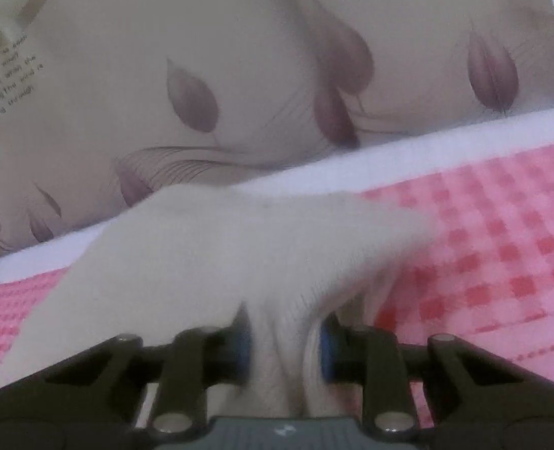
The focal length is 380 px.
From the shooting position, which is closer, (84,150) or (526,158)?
(526,158)

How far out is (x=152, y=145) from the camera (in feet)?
1.384

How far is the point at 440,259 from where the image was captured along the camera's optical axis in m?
0.204

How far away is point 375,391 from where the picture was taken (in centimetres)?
6.4

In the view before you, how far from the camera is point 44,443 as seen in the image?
4.5cm

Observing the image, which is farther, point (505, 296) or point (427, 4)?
point (427, 4)

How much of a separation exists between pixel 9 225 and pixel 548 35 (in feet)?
2.758

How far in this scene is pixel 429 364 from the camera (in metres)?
0.079

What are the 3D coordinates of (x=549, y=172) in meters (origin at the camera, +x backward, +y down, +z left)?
(-0.222, -0.039, -0.201)

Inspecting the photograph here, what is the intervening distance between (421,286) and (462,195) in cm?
9.0

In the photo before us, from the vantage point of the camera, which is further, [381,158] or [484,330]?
[381,158]

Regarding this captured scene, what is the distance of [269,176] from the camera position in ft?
1.290

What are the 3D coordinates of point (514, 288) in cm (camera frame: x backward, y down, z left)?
(-16.4, 3.4, -12.2)

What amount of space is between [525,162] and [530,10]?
16.2 cm

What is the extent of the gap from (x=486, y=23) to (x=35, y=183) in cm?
62.3

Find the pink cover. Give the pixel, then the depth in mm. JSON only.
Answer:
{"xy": [542, 249], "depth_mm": 174}

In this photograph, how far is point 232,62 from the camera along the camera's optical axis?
348 millimetres

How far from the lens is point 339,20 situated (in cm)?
26.8
